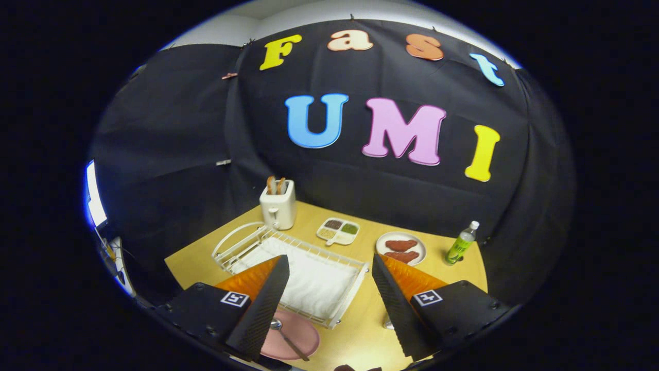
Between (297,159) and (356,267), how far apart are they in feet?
2.150

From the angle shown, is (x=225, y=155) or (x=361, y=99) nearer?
(x=361, y=99)

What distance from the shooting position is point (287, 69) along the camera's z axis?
0.636 meters

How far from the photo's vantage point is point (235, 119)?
829mm

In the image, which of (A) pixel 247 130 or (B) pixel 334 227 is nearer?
(B) pixel 334 227

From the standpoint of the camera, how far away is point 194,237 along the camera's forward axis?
724 millimetres

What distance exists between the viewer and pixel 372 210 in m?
0.835

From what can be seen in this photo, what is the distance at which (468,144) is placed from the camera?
0.547 m

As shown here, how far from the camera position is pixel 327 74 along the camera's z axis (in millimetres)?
606

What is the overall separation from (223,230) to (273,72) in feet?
3.166

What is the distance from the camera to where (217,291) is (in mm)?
63

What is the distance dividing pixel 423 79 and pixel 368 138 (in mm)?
428

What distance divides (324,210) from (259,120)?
692 mm

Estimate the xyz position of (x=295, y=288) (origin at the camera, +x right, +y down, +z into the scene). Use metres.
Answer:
(-0.110, 0.310, 0.395)

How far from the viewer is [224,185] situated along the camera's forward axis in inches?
35.44

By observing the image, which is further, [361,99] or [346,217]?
[346,217]

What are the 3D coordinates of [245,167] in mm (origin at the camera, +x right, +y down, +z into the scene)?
(-552, -180, 944)
